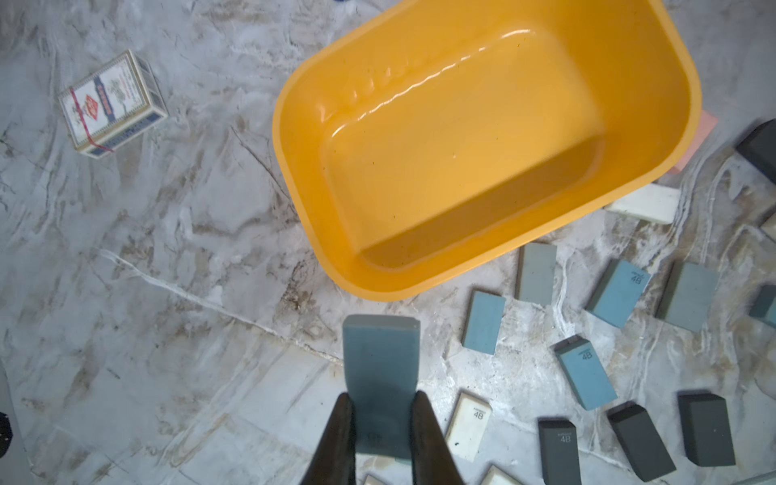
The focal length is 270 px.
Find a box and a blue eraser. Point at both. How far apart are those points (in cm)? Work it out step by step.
Box: at (119, 106), depth ≈ 24.9 cm
Blue eraser: at (583, 369), depth ≈ 20.5 cm
Offset across the image ≈ 44.3 cm
Depth offset = 24.9 − 20.5 = 4.4 cm
Distance = √(offset across the image² + depth offset²) = √(44.3² + 4.4²) = 44.5 cm
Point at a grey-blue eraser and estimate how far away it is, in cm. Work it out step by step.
Pixel: (688, 294)
Edges: (678, 325), (698, 265)
Apparent span = √((698 − 678)² + (325 − 265)²) = 63 px
Physical span ≈ 4.4 cm
Distance = focal length × physical span ÷ apparent span = 270 × 4.4 ÷ 63 = 18.9 cm
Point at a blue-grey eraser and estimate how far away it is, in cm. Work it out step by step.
Pixel: (623, 281)
Edges: (603, 319), (633, 265)
Apparent span = √((633 − 603)² + (319 − 265)²) = 62 px
Physical span ≈ 4.4 cm
Distance = focal length × physical span ÷ apparent span = 270 × 4.4 ÷ 62 = 19.2 cm
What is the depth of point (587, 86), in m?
0.20
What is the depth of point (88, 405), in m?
0.26
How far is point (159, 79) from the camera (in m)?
0.27
